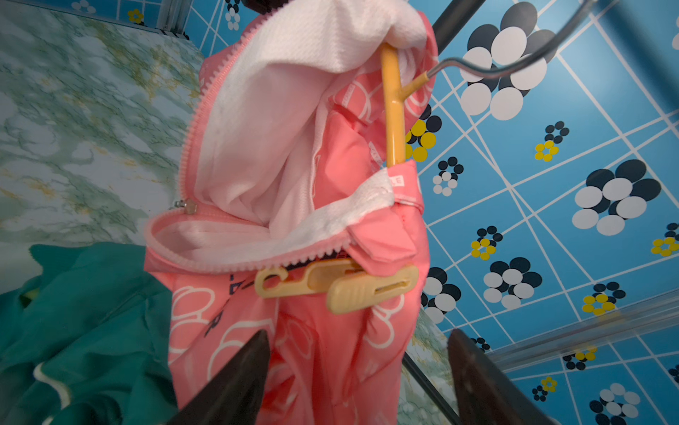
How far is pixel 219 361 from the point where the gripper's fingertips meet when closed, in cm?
6.0

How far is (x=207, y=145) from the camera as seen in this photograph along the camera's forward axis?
13.8cm

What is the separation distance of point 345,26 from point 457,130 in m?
0.449

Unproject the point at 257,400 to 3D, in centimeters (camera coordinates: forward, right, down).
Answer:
(8.6, -3.4, 6.5)

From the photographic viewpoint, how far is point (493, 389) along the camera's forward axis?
0.218 ft

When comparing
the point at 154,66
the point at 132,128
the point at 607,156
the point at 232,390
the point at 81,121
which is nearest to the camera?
the point at 232,390

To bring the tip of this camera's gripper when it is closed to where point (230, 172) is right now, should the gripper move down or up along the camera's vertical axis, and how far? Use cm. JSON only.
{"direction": "up", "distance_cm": 7.3}

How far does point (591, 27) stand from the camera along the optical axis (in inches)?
15.24

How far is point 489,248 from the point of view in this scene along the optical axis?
1.855 feet

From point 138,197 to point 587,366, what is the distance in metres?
0.896

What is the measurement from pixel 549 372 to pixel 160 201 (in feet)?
2.815

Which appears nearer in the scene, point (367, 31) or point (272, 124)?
point (367, 31)

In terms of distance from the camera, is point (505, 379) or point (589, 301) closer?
point (505, 379)

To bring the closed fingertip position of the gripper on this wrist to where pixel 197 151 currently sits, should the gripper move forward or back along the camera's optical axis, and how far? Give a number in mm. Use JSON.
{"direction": "forward", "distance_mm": 45}

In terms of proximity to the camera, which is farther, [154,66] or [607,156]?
[154,66]

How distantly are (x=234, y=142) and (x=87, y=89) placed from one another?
45.1cm

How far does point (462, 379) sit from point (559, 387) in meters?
0.676

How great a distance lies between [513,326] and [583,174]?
380 millimetres

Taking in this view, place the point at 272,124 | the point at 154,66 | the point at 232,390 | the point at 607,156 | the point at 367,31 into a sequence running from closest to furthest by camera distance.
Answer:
the point at 232,390, the point at 367,31, the point at 272,124, the point at 607,156, the point at 154,66

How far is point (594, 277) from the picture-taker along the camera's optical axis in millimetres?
508

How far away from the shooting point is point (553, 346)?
56.3 centimetres

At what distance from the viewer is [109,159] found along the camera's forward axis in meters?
0.346

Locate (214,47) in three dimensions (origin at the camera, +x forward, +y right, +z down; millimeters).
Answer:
(628, -368, -398)

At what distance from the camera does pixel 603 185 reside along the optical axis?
452mm

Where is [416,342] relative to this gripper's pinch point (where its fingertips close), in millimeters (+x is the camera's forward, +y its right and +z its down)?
(493, 153, 260)

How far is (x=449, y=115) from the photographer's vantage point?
499 millimetres

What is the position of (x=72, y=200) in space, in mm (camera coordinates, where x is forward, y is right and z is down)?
(292, -346, -9)
